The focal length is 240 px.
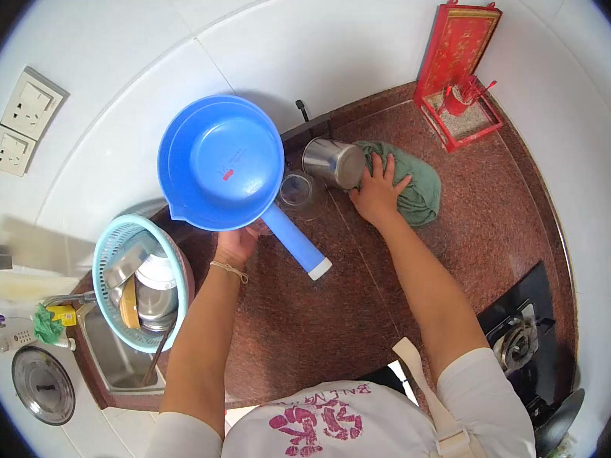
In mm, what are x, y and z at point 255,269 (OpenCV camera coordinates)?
(-111, 90, 510)

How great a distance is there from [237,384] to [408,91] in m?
0.841

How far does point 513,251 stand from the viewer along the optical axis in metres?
0.409

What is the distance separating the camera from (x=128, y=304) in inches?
13.83

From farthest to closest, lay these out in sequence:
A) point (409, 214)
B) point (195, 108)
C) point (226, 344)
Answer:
point (409, 214), point (226, 344), point (195, 108)

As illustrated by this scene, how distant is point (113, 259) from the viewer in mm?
417

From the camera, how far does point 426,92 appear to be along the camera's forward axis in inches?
17.95

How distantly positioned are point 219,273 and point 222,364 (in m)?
0.151

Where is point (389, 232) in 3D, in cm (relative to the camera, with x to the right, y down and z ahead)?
(14.5, 0.7, 38.9)

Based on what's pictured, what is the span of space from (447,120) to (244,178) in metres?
0.509

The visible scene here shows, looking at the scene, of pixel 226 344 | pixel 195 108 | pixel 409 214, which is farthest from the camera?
pixel 409 214

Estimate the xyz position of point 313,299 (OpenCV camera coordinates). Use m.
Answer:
(0.016, 0.150, 0.484)

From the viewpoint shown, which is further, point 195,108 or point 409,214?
point 409,214

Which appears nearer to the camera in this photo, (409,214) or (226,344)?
(226,344)

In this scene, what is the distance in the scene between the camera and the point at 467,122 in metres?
0.456

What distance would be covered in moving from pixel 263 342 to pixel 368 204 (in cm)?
38.0

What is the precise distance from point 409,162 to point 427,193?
7.8 centimetres

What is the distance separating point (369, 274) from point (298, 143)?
0.316m

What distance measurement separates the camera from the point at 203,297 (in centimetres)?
33.6

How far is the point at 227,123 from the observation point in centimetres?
32.9

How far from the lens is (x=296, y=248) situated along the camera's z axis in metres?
0.290

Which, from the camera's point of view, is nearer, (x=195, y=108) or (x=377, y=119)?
(x=195, y=108)

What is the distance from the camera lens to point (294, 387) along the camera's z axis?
1.514 ft
